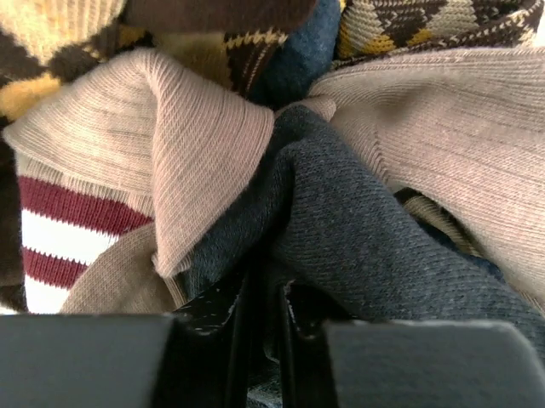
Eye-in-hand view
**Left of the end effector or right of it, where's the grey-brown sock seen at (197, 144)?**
The grey-brown sock seen at (197, 144)? left.

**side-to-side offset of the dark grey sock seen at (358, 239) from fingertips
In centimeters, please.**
Best guess: 2.5 centimetres to the right.

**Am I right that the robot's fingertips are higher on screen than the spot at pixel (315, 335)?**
Yes.

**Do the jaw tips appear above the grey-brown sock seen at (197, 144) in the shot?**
No.

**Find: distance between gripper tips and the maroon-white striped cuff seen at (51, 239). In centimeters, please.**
Approximately 8.0 centimetres.

